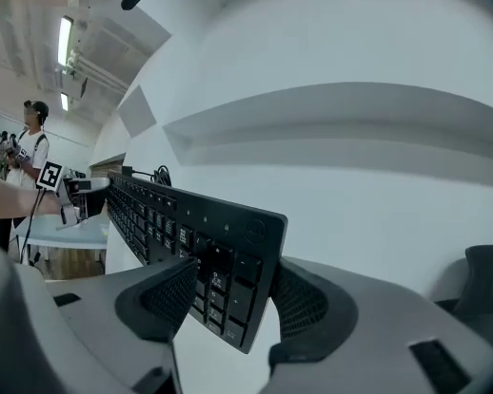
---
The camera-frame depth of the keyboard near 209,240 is 10.4 centimetres.
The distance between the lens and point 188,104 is 48.7 centimetres.
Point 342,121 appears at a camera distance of 36.4 centimetres.
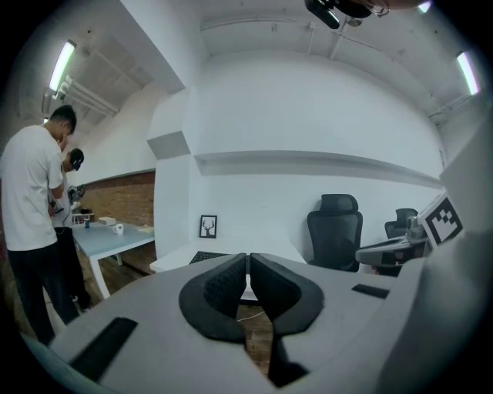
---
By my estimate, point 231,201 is 101.1 centimetres from the camera.
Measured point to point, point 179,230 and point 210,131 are 88.0 centimetres apart.
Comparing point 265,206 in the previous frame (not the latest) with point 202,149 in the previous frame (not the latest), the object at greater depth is point 202,149 in the previous frame (not the latest).
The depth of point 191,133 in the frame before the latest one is 61.1 centimetres.
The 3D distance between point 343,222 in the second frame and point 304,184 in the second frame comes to 45.7 centimetres.
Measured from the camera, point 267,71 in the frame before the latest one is 33.0 centimetres away.
